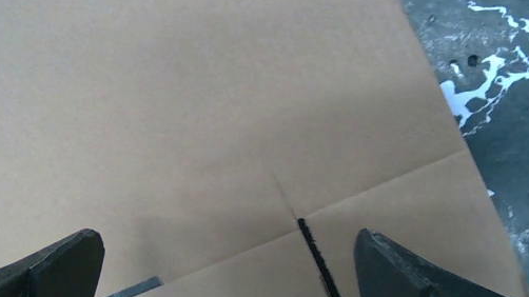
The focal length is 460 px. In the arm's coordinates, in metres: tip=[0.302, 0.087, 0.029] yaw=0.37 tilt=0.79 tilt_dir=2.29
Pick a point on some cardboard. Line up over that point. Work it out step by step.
Cardboard: at (163, 90)
Spot straight below the gripper: (242, 229)
Gap right in the picture ≈ -0.029 m
Gap up in the picture ≈ 0.050 m
Picture right, in the arm's axes = (cos(yaw), sin(yaw)) = (cos(0.37), sin(0.37)) = (0.932, 0.362)
Picture up, in the arm's axes = (-sin(yaw), cos(yaw)) = (-0.362, 0.932)
Move = gap right × picture right + gap up × picture up = -0.029 × (0.932, 0.362) + 0.050 × (-0.362, 0.932) = (-0.045, 0.036) m
New position = tip + move = (0.302, 0.087) + (-0.045, 0.036) = (0.257, 0.123) m
Length of the move = √((-0.045)² + 0.036²) = 0.058 m
Lined up before the move (within 0.02 m)? 0.058 ≥ 0.02, so no
